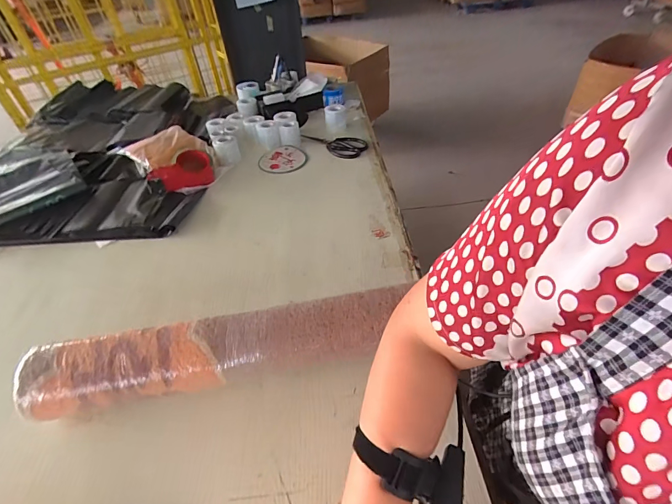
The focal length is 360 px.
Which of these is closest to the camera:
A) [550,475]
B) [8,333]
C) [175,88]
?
[550,475]

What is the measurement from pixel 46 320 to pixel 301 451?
543mm

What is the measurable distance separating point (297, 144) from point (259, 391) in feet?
2.555

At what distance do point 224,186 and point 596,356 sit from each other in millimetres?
909

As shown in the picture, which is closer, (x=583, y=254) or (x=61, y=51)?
(x=583, y=254)

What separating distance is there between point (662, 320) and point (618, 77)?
245.8 centimetres

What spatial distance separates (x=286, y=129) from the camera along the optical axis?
1090mm

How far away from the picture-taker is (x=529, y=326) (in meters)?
0.232

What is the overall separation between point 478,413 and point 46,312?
81.0 centimetres

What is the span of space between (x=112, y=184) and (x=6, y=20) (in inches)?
47.47

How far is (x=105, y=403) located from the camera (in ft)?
1.595

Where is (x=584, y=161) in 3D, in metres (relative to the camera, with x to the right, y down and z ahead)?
(0.133, -0.048, 0.193)

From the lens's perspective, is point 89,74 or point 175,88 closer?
point 175,88

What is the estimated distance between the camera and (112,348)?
49.3 centimetres

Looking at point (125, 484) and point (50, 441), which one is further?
point (50, 441)

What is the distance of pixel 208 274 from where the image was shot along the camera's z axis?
0.727m

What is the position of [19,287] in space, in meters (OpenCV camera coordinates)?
(-0.626, 0.070, 0.714)

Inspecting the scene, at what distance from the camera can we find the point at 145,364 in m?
0.483

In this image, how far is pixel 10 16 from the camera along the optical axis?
1472 millimetres

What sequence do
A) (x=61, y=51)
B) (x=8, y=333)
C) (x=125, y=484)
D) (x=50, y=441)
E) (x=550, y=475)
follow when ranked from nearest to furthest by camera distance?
1. (x=550, y=475)
2. (x=125, y=484)
3. (x=50, y=441)
4. (x=8, y=333)
5. (x=61, y=51)

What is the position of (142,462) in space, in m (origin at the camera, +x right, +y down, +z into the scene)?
(-0.242, 0.263, 0.451)

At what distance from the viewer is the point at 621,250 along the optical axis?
17.8cm

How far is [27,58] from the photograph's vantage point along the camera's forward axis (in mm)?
1575
